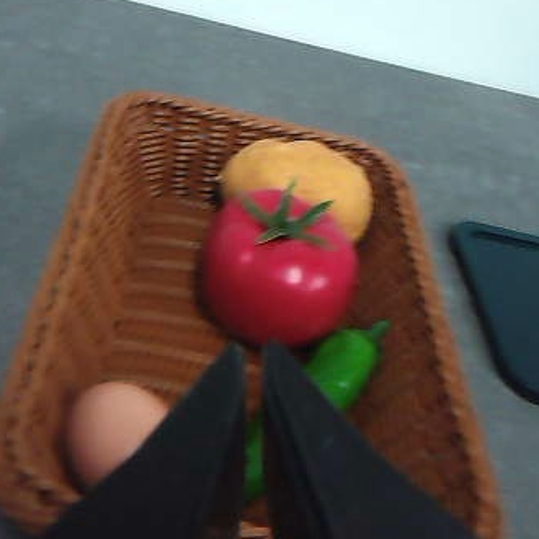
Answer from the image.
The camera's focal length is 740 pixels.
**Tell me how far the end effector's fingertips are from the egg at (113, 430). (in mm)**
186 millimetres

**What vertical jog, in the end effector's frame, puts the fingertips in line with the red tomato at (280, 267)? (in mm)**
89 millimetres down

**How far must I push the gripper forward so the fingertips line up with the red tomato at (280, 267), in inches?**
8.4 inches

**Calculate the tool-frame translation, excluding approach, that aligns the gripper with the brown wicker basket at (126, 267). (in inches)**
2.8 inches to the left; 4.5 inches down

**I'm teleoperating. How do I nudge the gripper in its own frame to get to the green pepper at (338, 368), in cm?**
4.0 centimetres to the right; 13.5 centimetres down; 19.7 centimetres forward

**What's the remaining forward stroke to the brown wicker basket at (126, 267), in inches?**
10.4 inches

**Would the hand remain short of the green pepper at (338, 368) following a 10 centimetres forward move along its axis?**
yes

